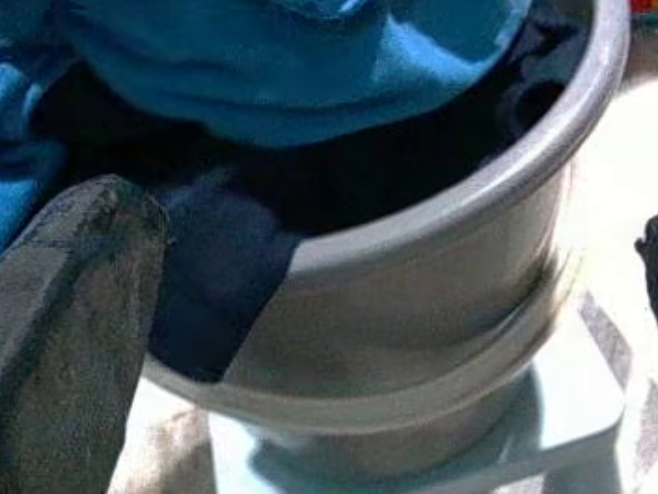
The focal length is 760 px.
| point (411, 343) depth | 33.6 cm |
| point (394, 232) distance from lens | 25.6 cm |
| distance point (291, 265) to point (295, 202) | 3.3 cm |
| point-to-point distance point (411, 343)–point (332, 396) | 4.2 cm |
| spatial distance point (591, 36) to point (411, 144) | 9.2 cm |
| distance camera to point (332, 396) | 32.9 cm |
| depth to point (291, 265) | 26.0 cm |
